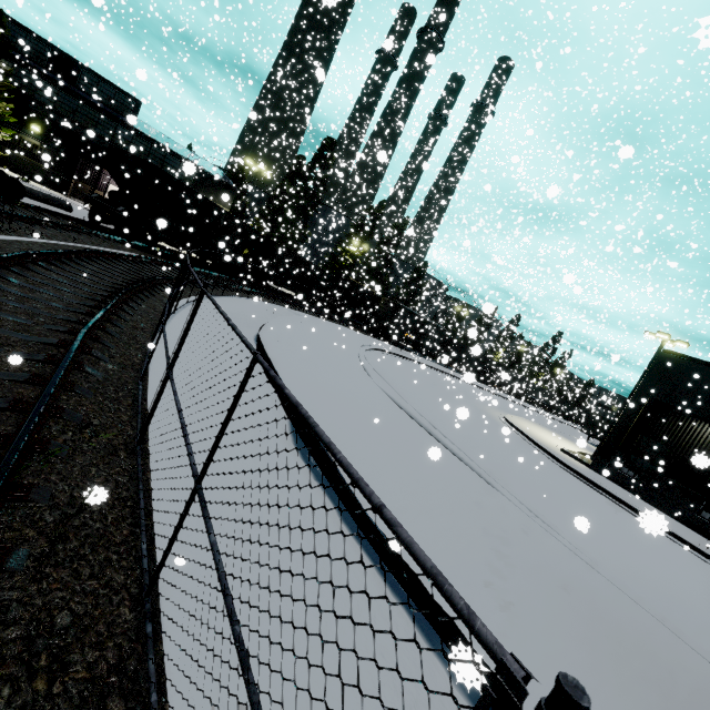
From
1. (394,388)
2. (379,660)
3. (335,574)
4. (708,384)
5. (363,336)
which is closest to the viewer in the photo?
(379,660)

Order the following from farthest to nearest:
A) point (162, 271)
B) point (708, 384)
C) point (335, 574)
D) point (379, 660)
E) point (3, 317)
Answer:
point (708, 384) > point (162, 271) > point (3, 317) > point (335, 574) > point (379, 660)

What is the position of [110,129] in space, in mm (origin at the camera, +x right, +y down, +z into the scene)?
(-20500, -18919, 29750)

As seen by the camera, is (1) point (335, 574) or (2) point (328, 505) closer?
(1) point (335, 574)

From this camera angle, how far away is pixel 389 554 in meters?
4.57

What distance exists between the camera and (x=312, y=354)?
14062 millimetres

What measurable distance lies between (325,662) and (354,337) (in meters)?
26.9

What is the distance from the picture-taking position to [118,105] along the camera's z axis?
31656 mm

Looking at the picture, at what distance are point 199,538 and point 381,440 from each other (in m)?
5.18

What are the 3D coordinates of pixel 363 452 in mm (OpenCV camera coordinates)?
(165, 1920, 7023)

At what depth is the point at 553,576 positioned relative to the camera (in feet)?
19.2

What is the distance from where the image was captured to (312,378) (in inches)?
413

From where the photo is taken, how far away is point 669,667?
4922 millimetres

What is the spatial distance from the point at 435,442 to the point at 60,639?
9188mm

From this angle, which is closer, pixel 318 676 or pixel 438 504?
pixel 318 676

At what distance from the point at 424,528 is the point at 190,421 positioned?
390 centimetres

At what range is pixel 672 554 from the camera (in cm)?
1217

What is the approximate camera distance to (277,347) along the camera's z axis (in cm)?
1230

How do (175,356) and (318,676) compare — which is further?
(175,356)

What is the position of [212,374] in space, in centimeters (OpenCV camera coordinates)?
(-307, 42, 765)

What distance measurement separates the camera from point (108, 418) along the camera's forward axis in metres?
4.39

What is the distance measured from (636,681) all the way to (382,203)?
159 feet

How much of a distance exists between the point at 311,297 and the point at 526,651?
3757 cm
